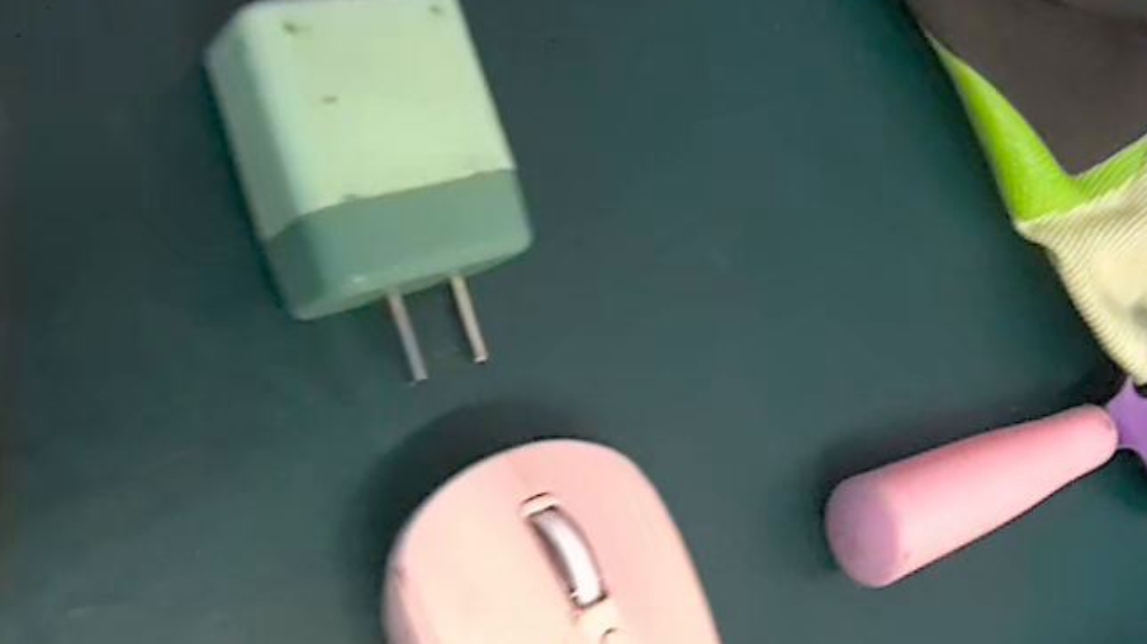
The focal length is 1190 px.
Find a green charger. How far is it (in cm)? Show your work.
Position in the image: (347, 79)
Edge pixels: (251, 218), (506, 139)
Size in pixels = sqrt((506 - 251)^2 + (218 - 139)^2) = 267 px
Actual size: about 4.5 cm
Distance from the camera = focal length * actual size / size in pixels = 1190 * 4.5 / 267 = 20.1 cm
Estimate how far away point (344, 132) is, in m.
0.197
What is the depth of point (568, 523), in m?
0.224
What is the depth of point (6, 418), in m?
0.185
